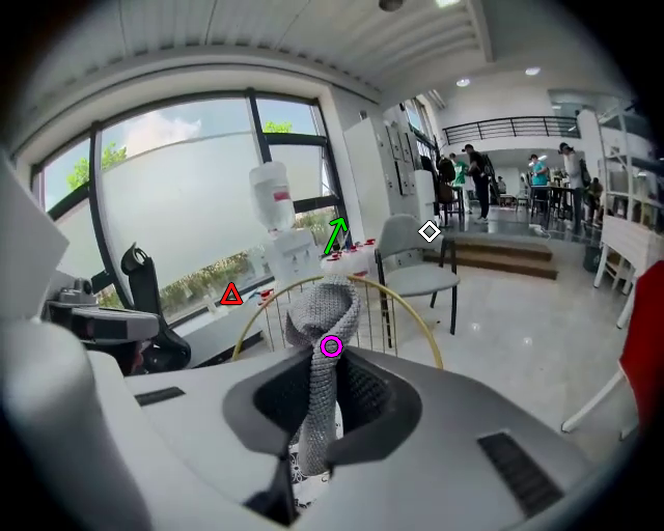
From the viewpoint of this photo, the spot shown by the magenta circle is 3 inches away.
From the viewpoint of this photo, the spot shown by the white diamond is 38 inches away.
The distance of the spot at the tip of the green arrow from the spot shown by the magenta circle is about 83 inches.
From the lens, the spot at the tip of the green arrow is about 81 inches away.
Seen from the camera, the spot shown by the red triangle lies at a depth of 54 inches.
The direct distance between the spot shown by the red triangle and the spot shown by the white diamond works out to 70 inches.
